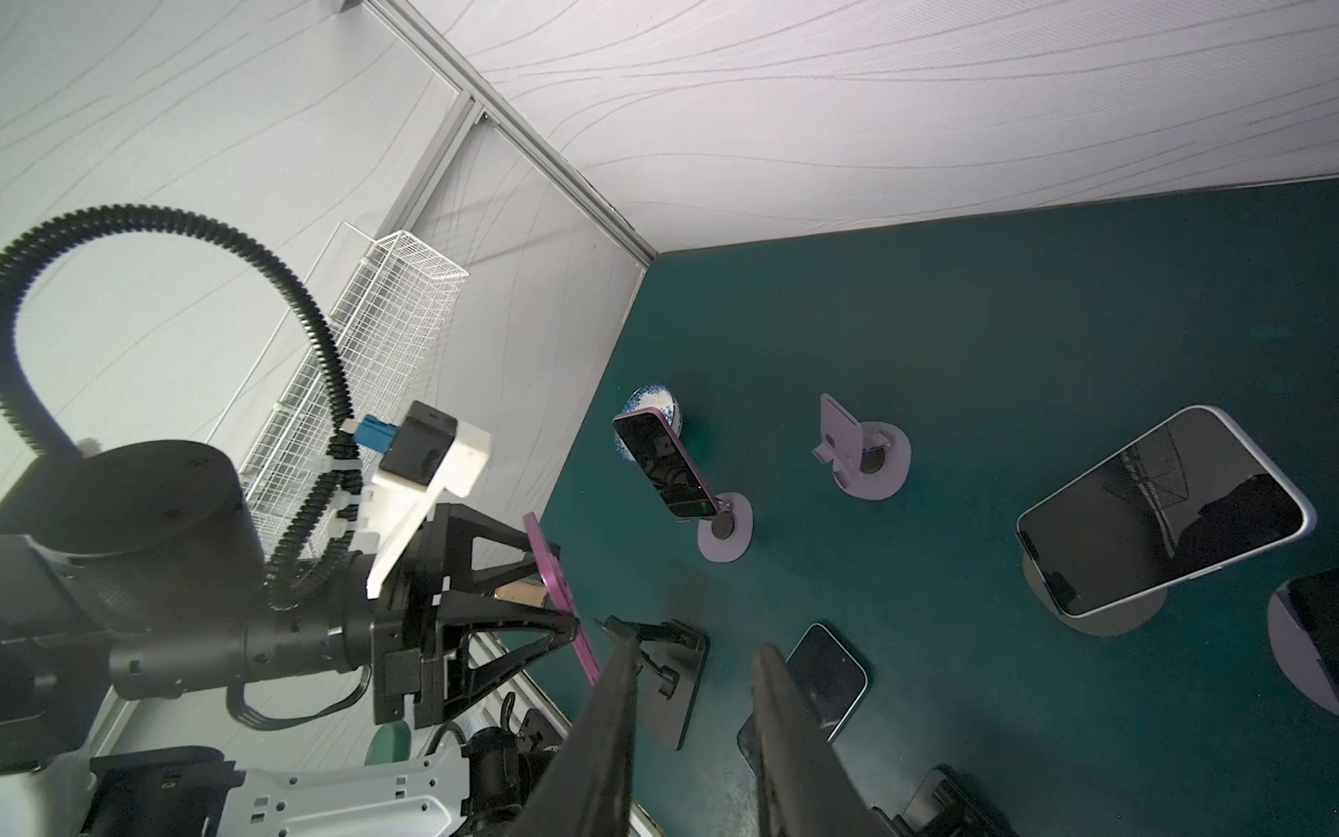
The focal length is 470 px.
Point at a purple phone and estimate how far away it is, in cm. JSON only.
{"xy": [644, 431], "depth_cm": 49.9}
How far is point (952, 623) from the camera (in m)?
0.418
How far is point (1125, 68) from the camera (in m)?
0.393
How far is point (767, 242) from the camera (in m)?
0.784
